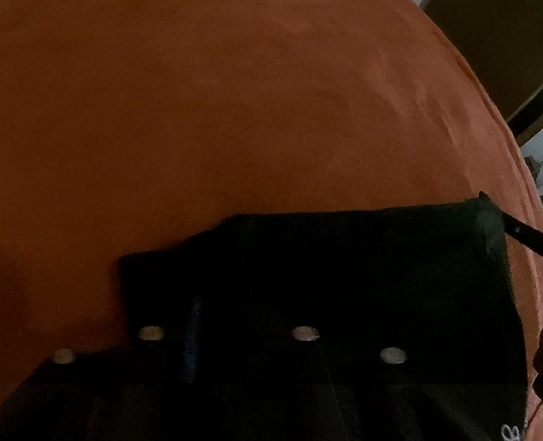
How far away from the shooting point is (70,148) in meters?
0.14

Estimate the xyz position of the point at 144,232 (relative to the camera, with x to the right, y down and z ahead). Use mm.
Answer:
(-66, 7, 143)

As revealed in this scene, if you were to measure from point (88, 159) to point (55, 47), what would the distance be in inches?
4.74

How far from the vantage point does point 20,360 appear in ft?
0.31

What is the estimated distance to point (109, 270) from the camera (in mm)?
130

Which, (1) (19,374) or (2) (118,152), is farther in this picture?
(2) (118,152)

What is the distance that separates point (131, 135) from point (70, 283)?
0.310 ft

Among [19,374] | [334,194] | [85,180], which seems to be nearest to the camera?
[19,374]

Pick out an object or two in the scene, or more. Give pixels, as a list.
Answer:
- orange bedspread (182, 93)
- black folded garment (325, 260)

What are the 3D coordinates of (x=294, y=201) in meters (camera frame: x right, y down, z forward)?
(0.014, -0.012, 0.182)

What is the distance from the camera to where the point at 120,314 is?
12.5 cm

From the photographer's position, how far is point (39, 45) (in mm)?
148

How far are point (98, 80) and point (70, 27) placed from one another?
0.272 feet

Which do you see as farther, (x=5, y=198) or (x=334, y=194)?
(x=334, y=194)

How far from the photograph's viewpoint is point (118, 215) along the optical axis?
5.51 inches

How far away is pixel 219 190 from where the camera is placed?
16.7cm

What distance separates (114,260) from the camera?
0.13m

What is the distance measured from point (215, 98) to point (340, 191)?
0.11 m
